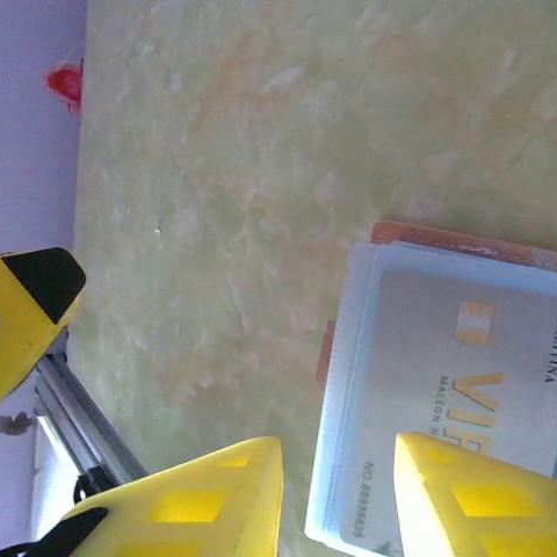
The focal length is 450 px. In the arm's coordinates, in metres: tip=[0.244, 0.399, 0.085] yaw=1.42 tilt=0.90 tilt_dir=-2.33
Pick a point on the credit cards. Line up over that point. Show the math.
Credit cards: pixel (472, 349)
Going straight down, the gripper lands at: (472, 407)
Offset right in the picture ≈ 0.001 m
Offset up in the picture ≈ 0.016 m
Picture right, in the arm's axes = (cos(yaw), sin(yaw)) = (cos(1.42), sin(1.42)) = (0.150, 0.989)
Picture up, in the arm's axes = (-sin(yaw), cos(yaw)) = (-0.989, 0.150)
Move = offset right × picture right + offset up × picture up = 0.001 × (0.150, 0.989) + 0.016 × (-0.989, 0.150) = (-0.016, 0.003) m
New position = tip + move = (0.244, 0.399) + (-0.016, 0.003) = (0.228, 0.402) m
Length of the move = √((-0.016)² + 0.003²) = 0.016 m
Already lined up (within 0.02 m)? 0.016 < 0.02, so yes
